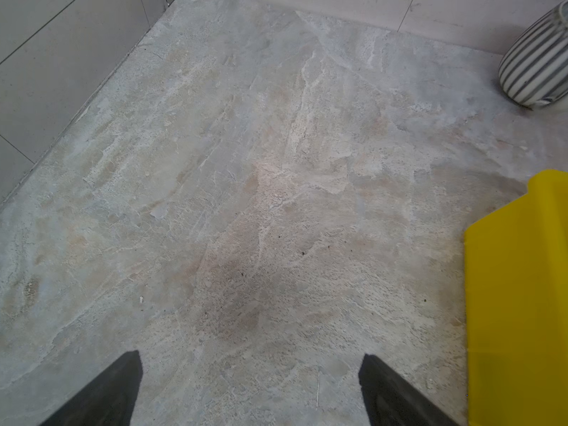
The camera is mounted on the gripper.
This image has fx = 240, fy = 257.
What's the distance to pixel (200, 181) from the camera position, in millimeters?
about 237 millimeters
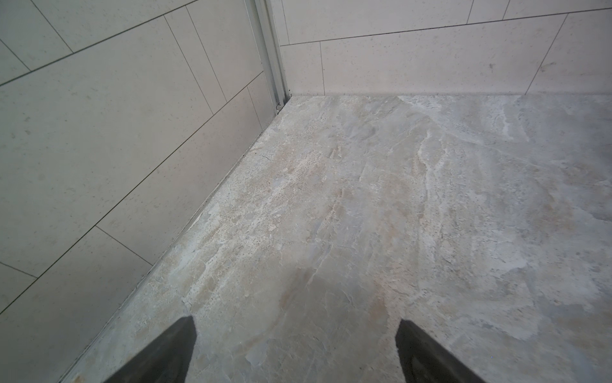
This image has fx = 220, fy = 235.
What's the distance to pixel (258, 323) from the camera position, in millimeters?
about 171 millimeters
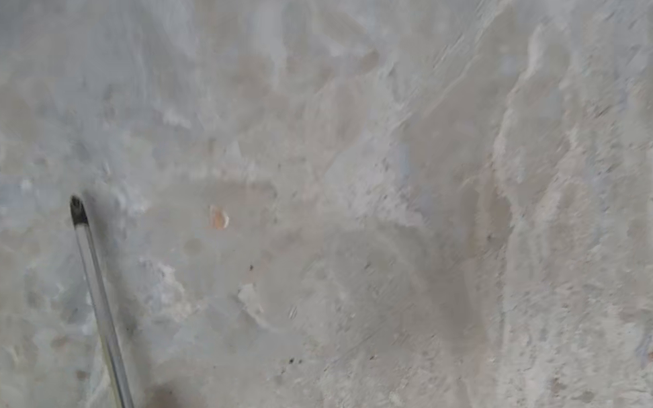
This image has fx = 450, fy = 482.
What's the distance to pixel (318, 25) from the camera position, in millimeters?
about 236 millimeters
